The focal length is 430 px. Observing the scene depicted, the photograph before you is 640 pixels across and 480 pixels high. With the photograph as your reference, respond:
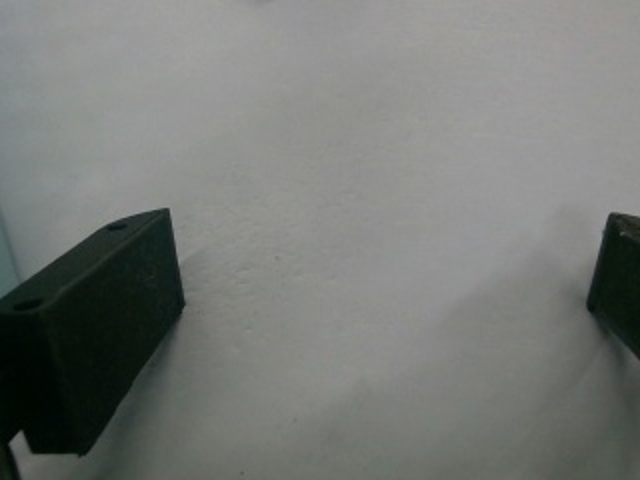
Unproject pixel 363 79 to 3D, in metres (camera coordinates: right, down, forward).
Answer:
(0.013, -0.046, 0.124)

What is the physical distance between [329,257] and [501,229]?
1.68 inches

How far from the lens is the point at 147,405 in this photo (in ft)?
0.295

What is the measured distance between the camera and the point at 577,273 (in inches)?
3.82

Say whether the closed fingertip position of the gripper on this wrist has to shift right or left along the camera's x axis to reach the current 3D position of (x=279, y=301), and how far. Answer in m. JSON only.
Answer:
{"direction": "left", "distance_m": 0.029}

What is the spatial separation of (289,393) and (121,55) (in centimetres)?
10.8

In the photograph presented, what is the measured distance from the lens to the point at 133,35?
13.3 cm

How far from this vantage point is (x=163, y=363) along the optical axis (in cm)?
9.3

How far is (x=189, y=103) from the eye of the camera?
0.122 meters

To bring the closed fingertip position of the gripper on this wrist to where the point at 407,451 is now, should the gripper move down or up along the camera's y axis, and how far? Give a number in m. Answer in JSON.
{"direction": "down", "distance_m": 0.035}

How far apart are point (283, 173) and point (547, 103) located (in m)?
0.078

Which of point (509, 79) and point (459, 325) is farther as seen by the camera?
point (509, 79)

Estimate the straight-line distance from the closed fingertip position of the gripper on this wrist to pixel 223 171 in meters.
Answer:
0.051

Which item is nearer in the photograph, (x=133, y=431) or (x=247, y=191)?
(x=133, y=431)

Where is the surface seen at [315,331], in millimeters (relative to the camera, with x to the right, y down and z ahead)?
(-1, 20, 94)

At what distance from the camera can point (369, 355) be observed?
0.092 m

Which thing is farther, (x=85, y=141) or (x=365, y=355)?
(x=85, y=141)

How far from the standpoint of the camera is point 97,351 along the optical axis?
6.7 centimetres

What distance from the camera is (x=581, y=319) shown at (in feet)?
0.304

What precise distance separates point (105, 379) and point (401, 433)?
0.178ft

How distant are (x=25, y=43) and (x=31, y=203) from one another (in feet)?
0.184

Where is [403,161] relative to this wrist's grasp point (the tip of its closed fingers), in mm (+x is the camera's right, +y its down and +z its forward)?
(2, -27, 1)

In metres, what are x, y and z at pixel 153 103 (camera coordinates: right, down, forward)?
(-0.045, -0.038, 0.122)

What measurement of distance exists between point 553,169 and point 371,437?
0.081m

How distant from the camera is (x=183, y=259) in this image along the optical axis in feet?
0.338
